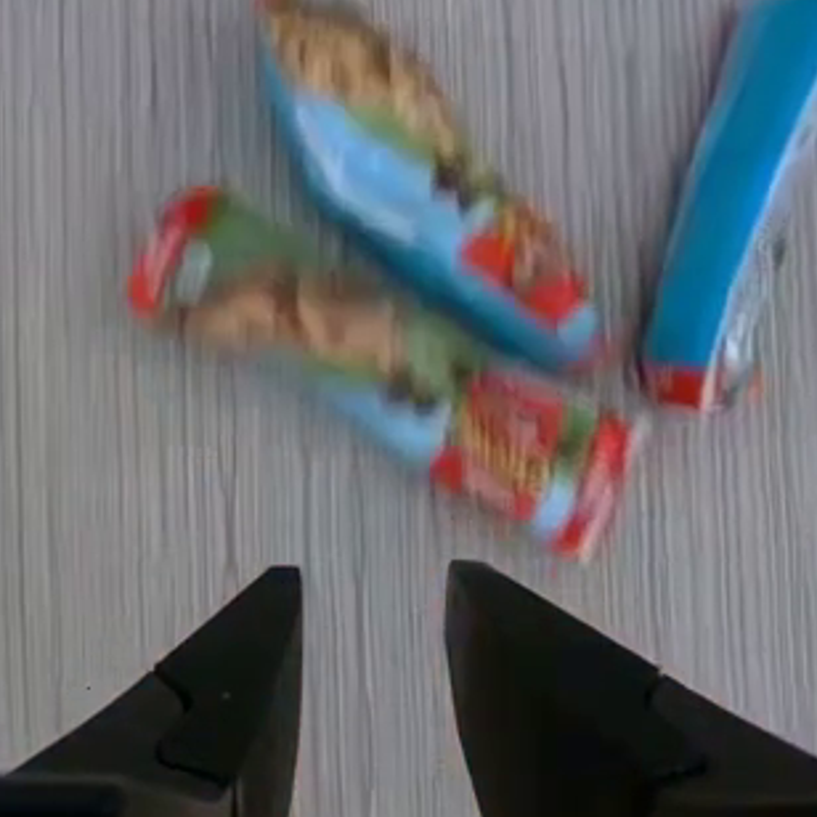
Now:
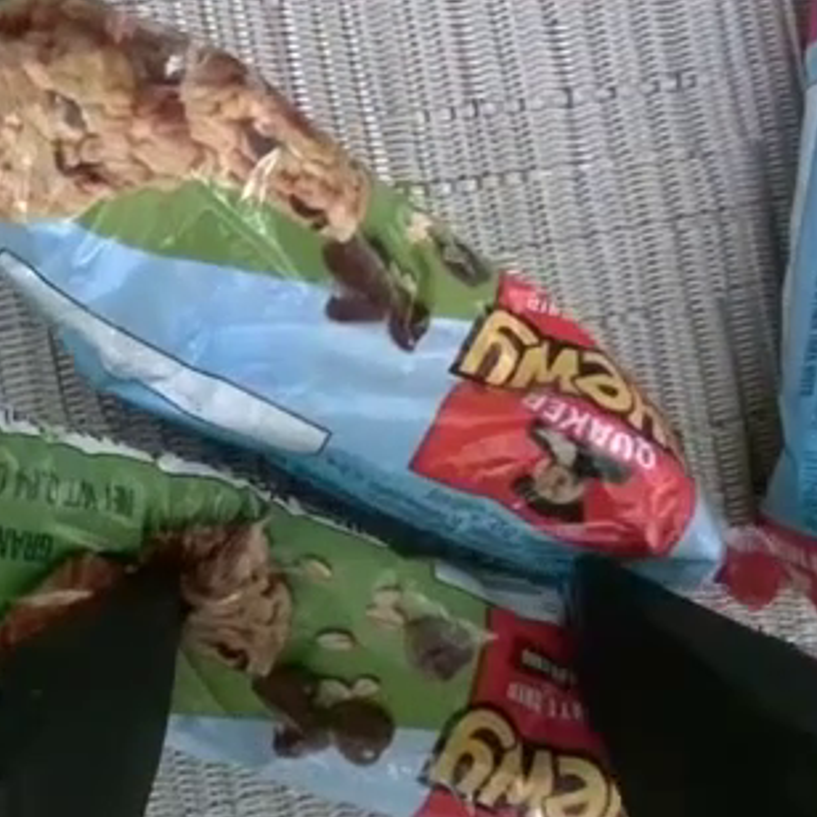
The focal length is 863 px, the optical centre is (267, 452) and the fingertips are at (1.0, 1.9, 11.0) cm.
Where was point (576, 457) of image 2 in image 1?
[532, 280]
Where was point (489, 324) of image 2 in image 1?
[500, 213]
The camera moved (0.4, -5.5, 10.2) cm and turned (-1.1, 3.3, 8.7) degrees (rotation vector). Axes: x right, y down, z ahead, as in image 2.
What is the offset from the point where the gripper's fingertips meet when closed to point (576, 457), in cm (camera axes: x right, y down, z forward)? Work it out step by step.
Same point in image 1: (532, 280)
Lens distortion: small
With the camera's turn undone = (532, 280) rotated by (1.1, -3.3, -8.7) degrees = (450, 231)
Disparity in y = 231 - 457 = -226 px
Pixels from centre = 231 - 452 = -221 px
Depth = (focal length * move down - pixels from centre * move ahead) / disparity = (863 * (-5.5) - (-221) * 10.2) / (-226) = (-4746.5 - (-2254.2)) / (-226) = -2492.3 / (-226) = 11.0 cm
Right of the camera = (x - centre x) * depth / focal length = (576 - 267) * 11.0 / 863 = 3.9 cm
Down from the camera = (y - centre y) * depth / focal length = (457 - 452) * 11.0 / 863 = 0.1 cm
From the fingertips = (right, down, depth) - fingertips = (3.9, 0.1, 11.0) - (1.0, 1.9, 11.0) = (2.9, -1.8, 0.0) cm
Between the fingers? maybe
